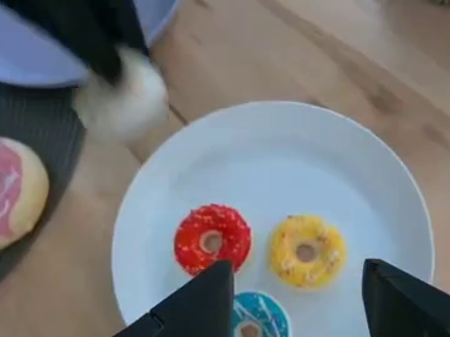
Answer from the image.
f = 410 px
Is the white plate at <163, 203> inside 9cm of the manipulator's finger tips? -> no
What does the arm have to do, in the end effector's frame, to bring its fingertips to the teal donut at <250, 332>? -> left: 2.1cm, down: 9.2cm, forward: 10.2cm
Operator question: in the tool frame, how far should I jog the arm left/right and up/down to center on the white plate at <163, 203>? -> left: 8.2cm, down: 3.5cm
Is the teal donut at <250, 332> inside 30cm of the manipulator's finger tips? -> yes
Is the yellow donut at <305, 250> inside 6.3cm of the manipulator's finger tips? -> no
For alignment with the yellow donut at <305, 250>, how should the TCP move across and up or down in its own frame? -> right: 1.2cm, down: 5.4cm
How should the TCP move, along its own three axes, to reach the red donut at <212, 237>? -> left: 4.6cm, down: 4.8cm, forward: 13.9cm
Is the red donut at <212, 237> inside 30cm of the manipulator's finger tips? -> yes
